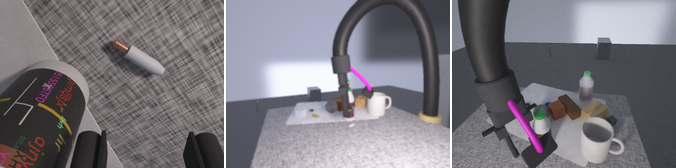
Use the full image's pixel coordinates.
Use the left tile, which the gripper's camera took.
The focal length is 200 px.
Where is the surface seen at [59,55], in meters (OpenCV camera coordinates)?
(-0.038, -0.021, 0.150)

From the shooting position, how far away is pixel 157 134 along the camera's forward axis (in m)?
0.18

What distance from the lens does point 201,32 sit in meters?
0.13

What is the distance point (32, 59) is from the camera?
0.15 metres

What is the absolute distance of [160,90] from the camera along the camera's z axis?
15.7cm

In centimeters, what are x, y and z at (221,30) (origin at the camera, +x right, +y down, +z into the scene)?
(7.2, -3.5, 13.0)

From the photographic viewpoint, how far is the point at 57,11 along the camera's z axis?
13.5cm

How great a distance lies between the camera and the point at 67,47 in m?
0.15

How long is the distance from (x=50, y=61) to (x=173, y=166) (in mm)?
154

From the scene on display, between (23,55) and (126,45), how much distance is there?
0.08 metres

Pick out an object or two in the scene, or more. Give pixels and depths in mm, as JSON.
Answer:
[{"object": "plug", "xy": [140, 58], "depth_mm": 135}]

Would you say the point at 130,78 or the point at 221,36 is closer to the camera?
the point at 221,36

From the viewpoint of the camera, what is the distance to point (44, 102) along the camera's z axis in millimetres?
109

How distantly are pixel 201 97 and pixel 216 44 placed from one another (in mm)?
44

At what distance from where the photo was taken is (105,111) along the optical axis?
0.17m

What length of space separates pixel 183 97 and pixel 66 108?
9.2 cm
